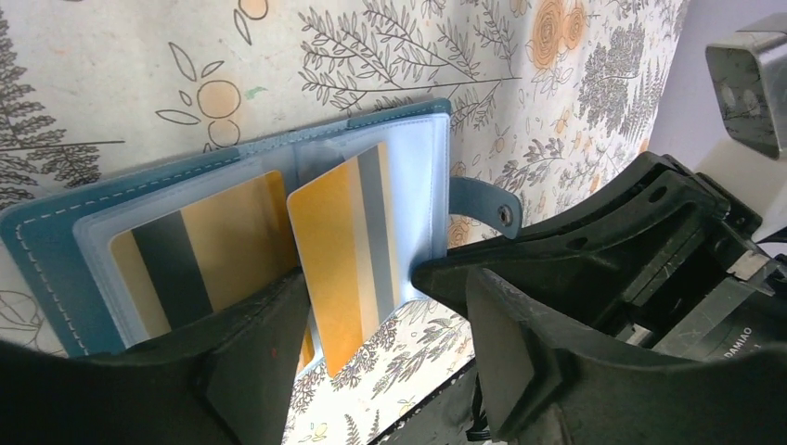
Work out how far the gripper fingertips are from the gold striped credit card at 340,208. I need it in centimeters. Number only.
3.1

